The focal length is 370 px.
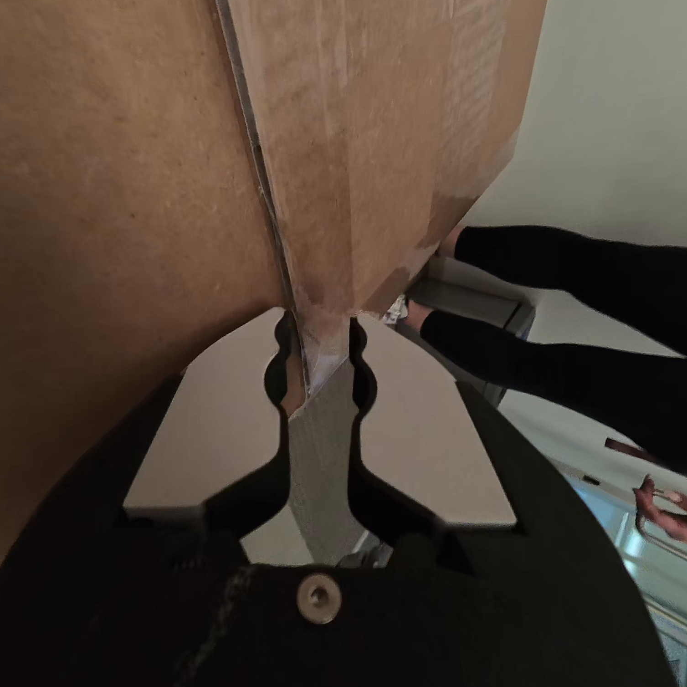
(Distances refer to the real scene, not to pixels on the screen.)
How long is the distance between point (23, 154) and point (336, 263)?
4.41 inches

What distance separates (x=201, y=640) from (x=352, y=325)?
89 millimetres

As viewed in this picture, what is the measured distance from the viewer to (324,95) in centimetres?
11.3

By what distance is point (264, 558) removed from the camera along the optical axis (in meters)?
1.045

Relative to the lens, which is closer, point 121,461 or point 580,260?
point 121,461

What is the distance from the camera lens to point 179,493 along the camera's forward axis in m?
0.063

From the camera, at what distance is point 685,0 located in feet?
2.347

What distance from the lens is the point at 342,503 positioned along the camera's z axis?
157.7 centimetres

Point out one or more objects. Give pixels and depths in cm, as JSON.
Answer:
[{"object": "brown cardboard box", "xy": [49, 156], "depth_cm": 6.4}]

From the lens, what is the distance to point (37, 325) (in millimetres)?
73

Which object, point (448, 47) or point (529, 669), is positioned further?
point (448, 47)

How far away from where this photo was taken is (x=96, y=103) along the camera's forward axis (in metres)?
0.067

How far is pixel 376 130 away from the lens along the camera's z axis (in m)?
0.145

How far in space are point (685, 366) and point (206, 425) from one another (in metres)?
0.897

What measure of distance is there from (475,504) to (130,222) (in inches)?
3.64

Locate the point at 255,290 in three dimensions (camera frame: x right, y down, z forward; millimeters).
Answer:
(-31, -18, 125)

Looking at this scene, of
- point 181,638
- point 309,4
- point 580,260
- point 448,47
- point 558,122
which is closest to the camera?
point 181,638

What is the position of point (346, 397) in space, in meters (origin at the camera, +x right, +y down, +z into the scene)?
(0.000, 0.175, 1.196)
